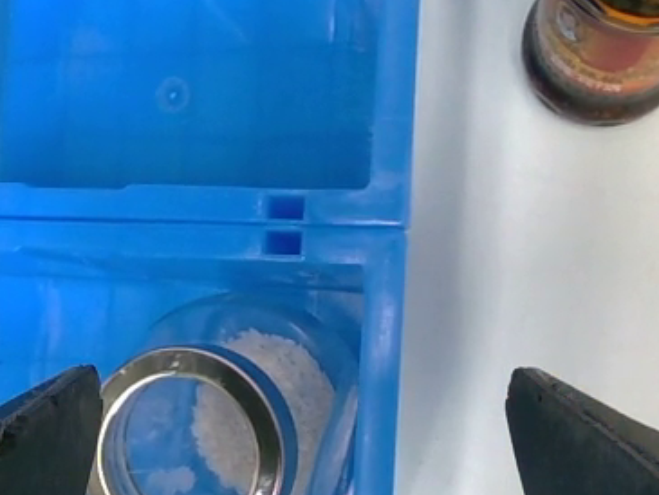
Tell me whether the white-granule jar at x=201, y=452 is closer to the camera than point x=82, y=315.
yes
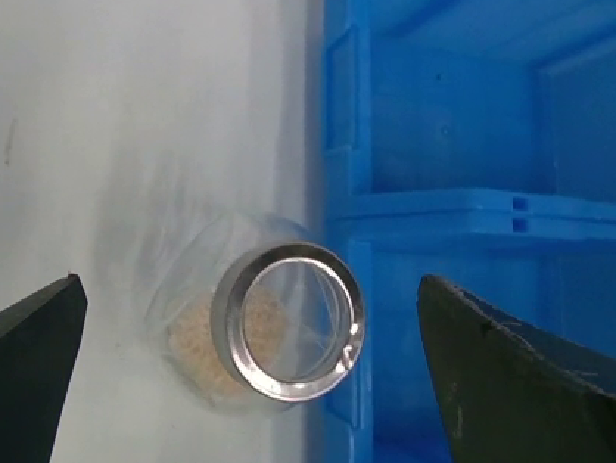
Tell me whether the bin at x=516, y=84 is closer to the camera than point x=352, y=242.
no
